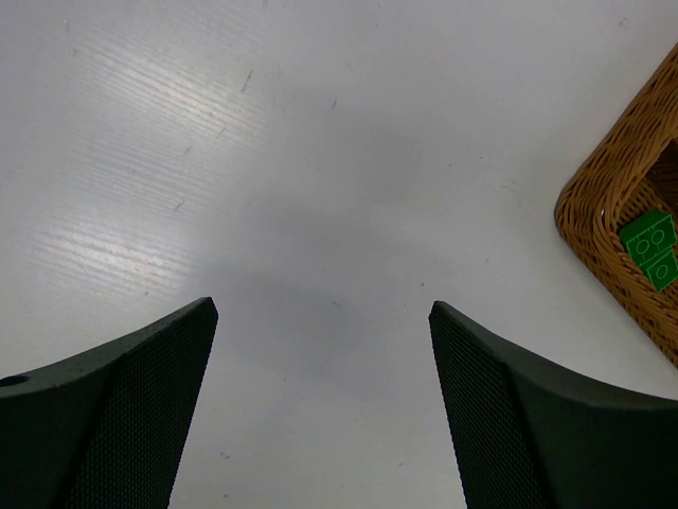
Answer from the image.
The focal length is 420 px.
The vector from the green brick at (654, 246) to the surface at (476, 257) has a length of 6.2 in.
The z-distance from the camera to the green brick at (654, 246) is 14.1 in.
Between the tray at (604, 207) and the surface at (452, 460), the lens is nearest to the tray at (604, 207).
